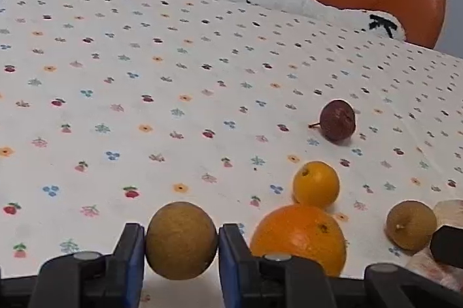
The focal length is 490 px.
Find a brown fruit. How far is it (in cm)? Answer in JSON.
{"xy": [181, 241], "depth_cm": 14.5}
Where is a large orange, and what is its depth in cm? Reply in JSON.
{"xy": [299, 241], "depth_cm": 17.8}
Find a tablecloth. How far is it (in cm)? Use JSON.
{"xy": [124, 102], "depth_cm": 28.6}
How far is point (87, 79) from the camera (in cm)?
29.8
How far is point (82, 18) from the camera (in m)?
0.37
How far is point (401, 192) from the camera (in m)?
0.28
